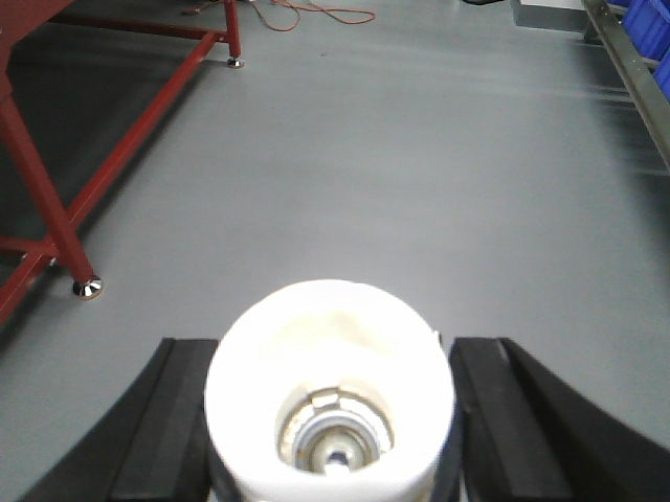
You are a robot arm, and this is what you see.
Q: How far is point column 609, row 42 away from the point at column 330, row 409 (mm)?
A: Approximately 2257mm.
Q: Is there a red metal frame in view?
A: Yes, a red metal frame stands on the left.
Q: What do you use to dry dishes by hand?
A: A tea towel
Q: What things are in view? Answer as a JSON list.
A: ["red metal frame", "orange cable", "grey floor", "blue bins", "metal rail", "white rounded object with a silvery metal centre", "black gripper parts"]
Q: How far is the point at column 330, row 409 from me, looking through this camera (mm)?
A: Approximately 115mm.
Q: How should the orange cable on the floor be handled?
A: Pick it up gently and coil it loosely, without pulling hard or kinking it.
